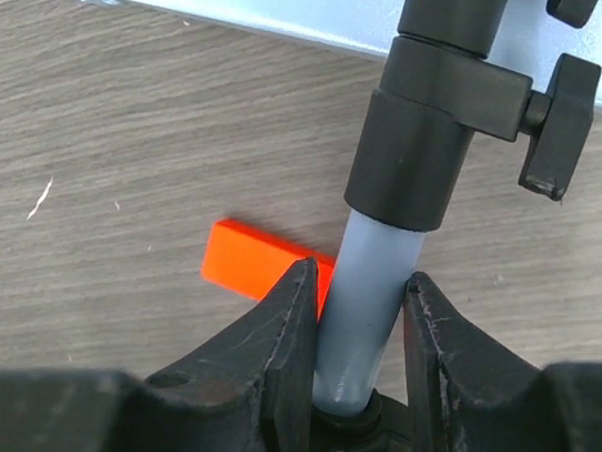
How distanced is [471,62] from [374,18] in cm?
5.6

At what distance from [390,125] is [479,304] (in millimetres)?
133

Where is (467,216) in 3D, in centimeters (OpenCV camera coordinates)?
(6.7, -0.4, 21.6)

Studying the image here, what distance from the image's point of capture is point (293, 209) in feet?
0.788

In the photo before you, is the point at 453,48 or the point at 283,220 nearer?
the point at 453,48

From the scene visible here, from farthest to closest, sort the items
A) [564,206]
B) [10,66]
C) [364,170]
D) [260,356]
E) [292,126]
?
[10,66] > [292,126] > [564,206] > [364,170] > [260,356]

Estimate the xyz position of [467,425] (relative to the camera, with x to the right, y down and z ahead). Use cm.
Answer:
(1.7, 2.0, 5.4)

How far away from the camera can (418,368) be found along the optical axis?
103mm

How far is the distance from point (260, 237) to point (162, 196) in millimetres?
54

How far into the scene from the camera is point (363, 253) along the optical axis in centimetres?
12.0

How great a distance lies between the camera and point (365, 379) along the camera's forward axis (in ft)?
0.425

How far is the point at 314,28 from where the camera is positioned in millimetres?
157

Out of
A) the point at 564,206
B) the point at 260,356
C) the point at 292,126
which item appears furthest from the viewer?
the point at 292,126

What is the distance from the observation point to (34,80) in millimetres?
273

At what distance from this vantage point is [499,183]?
20.9cm

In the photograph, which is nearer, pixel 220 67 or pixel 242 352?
pixel 242 352

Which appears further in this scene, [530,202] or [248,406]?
[530,202]

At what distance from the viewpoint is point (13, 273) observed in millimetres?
297

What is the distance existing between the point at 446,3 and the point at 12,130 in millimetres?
243

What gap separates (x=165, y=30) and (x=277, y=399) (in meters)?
0.207

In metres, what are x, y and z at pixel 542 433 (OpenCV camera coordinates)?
(0.017, 0.015, 0.037)

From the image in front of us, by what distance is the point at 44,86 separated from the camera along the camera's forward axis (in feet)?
0.891

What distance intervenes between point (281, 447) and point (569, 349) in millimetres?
172
